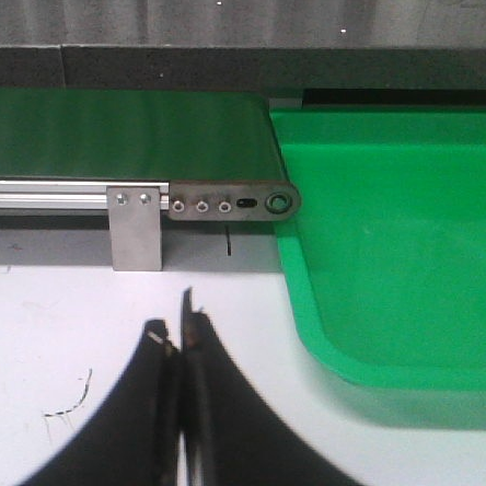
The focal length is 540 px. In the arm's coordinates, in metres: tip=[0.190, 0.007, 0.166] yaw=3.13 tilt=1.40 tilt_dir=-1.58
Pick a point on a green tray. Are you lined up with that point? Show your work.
Green tray: at (412, 234)
Going straight down, the gripper lands: below the image
Offset right in the image ≈ 0.173 m
Offset up in the image ≈ 0.255 m
Image right, in the arm's axes = (cos(yaw), sin(yaw)) = (cos(3.13), sin(3.13)) = (-1.000, 0.012)
Image up, in the arm's axes = (-sin(yaw), cos(yaw)) = (-0.012, -1.000)
Move = offset right × image right + offset up × image up = 0.173 × (-1.000, 0.012) + 0.255 × (-0.012, -1.000) = (-0.176, -0.253) m
Goal = tip + move = (0.190, 0.007) + (-0.176, -0.253) = (0.014, -0.246) m
Distance to move = √((-0.176)² + (-0.253)²) = 0.308 m
Lined up (within 0.02 m)? 0.308 ≥ 0.02, so no
